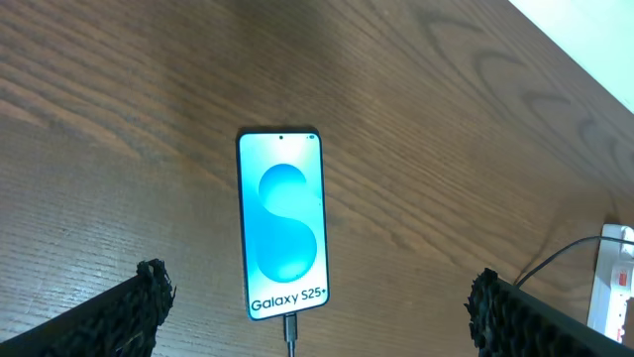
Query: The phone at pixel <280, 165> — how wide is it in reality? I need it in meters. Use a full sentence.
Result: The estimated width of the phone at pixel <280, 165> is 0.07 meters.
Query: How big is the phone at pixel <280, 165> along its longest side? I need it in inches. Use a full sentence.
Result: Based on the photo, the length of the phone at pixel <280, 165> is estimated at 6 inches.
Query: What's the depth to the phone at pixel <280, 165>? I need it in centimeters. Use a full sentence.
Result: Looking through the camera, the phone at pixel <280, 165> is about 27 centimeters away.
